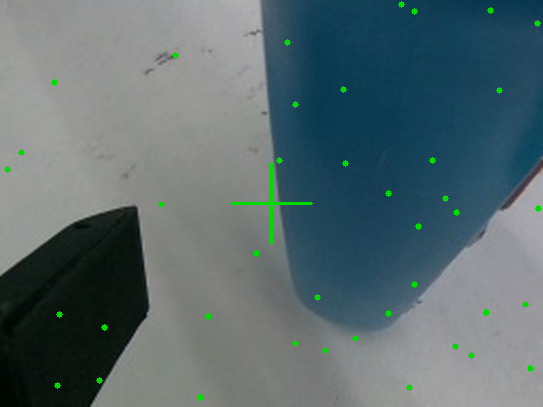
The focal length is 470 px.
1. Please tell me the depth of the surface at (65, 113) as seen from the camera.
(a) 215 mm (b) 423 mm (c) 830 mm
(a) 215 mm
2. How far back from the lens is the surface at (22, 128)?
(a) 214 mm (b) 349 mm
(a) 214 mm
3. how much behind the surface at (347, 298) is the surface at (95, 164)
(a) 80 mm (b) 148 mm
(a) 80 mm
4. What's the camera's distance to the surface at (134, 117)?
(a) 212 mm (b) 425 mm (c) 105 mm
(a) 212 mm
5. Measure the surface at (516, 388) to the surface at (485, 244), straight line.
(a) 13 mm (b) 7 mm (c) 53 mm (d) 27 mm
(c) 53 mm
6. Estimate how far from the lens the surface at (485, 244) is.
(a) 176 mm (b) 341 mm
(a) 176 mm
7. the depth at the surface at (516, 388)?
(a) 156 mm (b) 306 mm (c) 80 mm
(a) 156 mm
